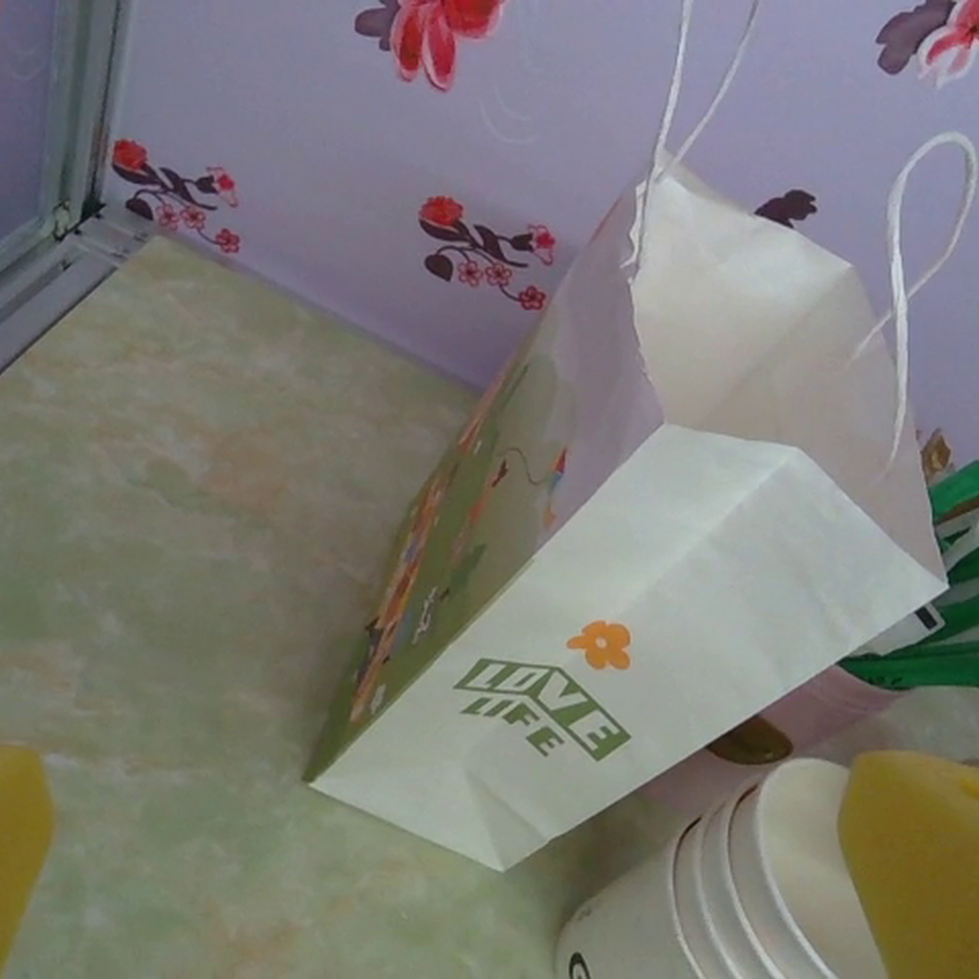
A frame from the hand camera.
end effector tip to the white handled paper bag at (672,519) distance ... 0.17 m
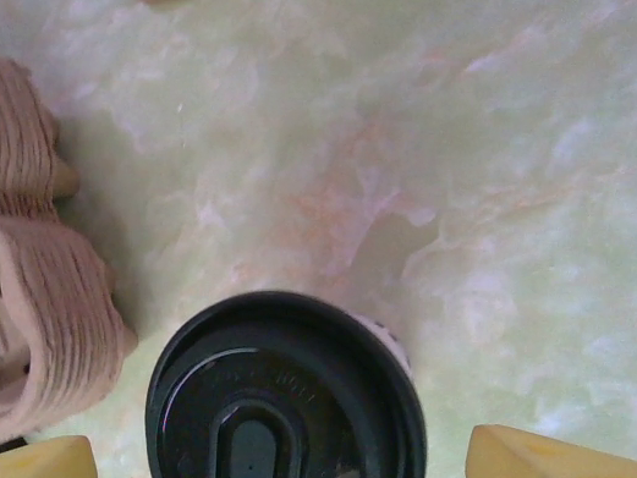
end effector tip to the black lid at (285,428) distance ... 0.03 m
